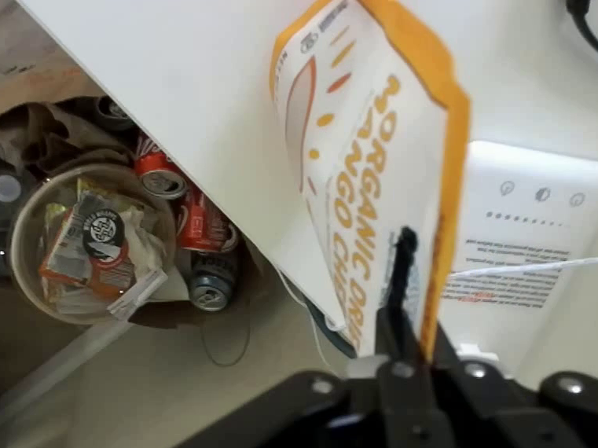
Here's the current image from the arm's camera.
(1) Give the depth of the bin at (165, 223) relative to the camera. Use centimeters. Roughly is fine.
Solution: Around 73 centimeters.
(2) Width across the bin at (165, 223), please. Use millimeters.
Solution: Probably around 195 millimeters.
